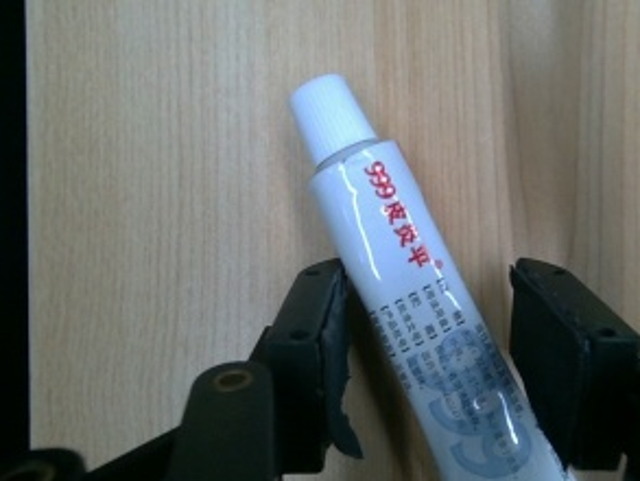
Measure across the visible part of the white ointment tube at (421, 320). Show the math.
Actual span ≈ 2.0 cm
Edge pixels: (380, 343), (469, 295)
Span in pixels = sqrt((469 - 380)^2 + (343 - 295)^2) = 101 px
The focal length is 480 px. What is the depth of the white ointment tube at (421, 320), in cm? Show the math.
Depth = focal length * actual span / span in pixels = 480 * 2.0 / 101 = 9.5 cm
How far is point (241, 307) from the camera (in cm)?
11.0
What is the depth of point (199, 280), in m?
0.110
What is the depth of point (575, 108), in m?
0.112
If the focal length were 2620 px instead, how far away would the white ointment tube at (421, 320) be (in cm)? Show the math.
Depth = focal length * actual span / span in pixels = 2620 * 2.0 / 101 = 51.9 cm
